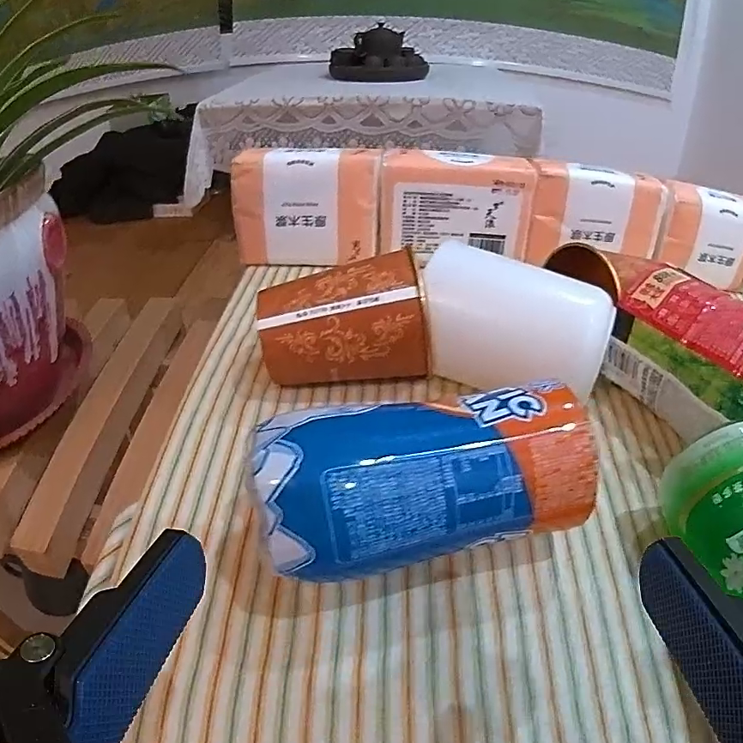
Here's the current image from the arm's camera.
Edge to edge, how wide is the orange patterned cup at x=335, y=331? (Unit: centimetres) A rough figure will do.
My estimate is 9 cm.
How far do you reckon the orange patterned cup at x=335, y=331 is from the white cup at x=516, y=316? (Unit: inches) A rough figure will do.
roughly 4 in
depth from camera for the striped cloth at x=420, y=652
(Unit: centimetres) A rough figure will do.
Somewhere near 18 cm.
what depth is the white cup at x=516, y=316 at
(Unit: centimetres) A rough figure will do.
The depth is 25 cm.
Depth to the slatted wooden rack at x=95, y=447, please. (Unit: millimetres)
I'd estimate 280 mm.
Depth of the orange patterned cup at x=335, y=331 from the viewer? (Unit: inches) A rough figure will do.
It's roughly 10 in from the lens.
